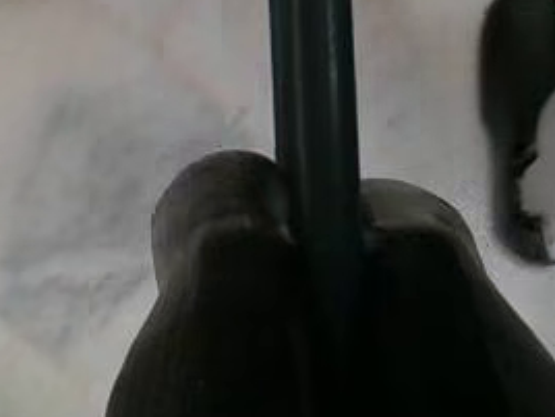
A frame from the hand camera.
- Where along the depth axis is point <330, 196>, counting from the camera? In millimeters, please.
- I'd say 76 mm.
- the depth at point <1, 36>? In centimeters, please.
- 62.1 cm, roughly.
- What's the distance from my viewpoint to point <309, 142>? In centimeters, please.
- Maybe 7.7 cm.
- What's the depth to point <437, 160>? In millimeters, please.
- Around 620 mm.
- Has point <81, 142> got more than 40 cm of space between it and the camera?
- Yes
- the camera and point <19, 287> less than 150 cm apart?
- Yes
